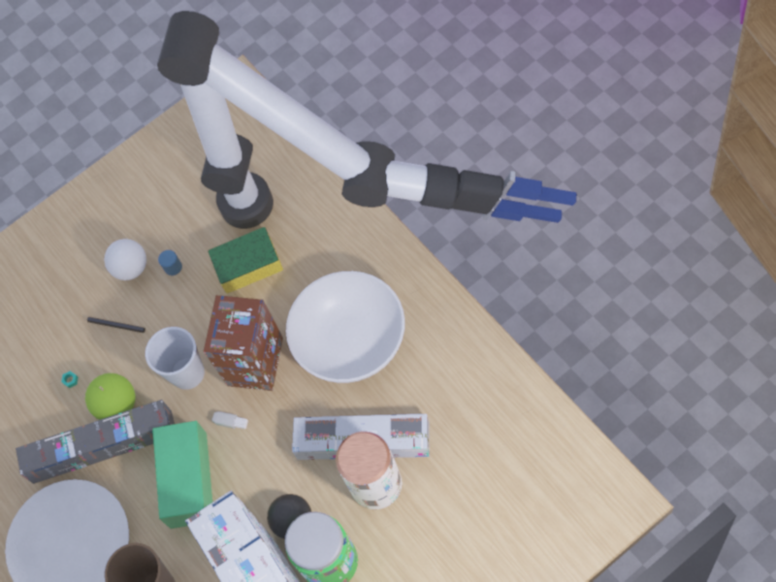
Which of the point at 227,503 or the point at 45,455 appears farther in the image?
the point at 45,455

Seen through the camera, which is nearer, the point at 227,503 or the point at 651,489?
the point at 227,503

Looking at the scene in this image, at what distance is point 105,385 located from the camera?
1.706 meters

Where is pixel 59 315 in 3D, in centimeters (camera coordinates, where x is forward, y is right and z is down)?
(182.4, -45.6, 3.4)

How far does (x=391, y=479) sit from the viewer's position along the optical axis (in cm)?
158.7

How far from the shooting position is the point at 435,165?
1.655 m

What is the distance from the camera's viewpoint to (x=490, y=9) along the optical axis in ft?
10.051

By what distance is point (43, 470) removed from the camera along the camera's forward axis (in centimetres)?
169.6

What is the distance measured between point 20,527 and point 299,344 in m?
0.427

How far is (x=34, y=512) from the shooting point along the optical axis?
1698mm

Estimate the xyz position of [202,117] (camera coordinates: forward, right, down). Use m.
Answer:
(1.599, -0.226, -0.211)

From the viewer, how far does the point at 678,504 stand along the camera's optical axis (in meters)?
2.536

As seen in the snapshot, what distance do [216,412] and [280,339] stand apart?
12.9 cm

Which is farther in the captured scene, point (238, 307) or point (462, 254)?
point (462, 254)

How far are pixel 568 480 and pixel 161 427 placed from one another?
1.707ft

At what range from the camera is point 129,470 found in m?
1.717

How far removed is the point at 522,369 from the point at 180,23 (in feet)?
2.020
